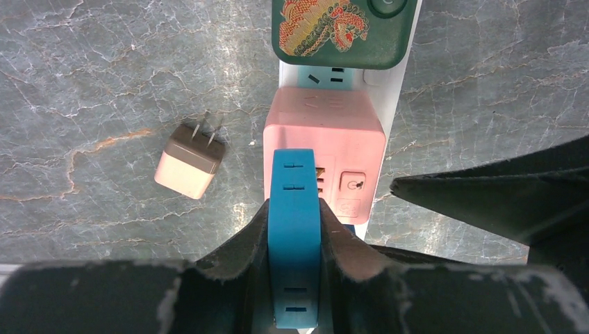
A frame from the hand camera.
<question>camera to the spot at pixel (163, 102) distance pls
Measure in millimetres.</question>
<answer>approximately 226 mm</answer>
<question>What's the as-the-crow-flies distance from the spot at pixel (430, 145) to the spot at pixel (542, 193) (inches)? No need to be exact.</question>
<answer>approximately 5 in</answer>
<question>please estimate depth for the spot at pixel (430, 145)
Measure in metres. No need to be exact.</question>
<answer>approximately 0.25 m</answer>
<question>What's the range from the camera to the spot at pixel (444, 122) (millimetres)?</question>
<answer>approximately 235 mm</answer>
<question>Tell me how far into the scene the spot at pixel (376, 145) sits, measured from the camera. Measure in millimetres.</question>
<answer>approximately 144 mm</answer>
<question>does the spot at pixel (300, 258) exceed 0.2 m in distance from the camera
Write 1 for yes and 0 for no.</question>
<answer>0</answer>
